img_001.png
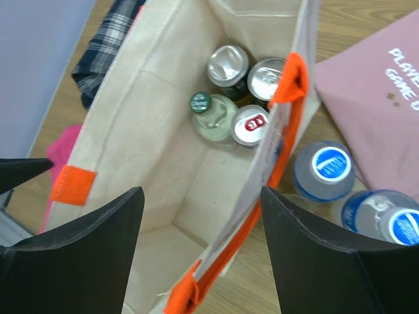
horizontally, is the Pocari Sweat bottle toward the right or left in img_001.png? right
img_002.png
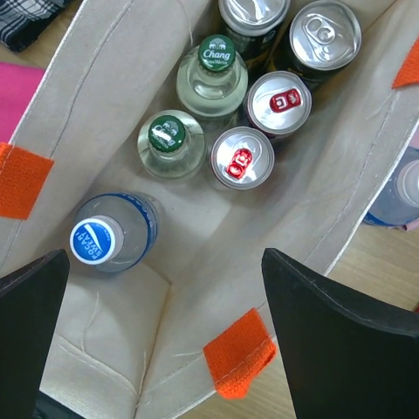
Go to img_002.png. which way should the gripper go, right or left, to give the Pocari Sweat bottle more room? right
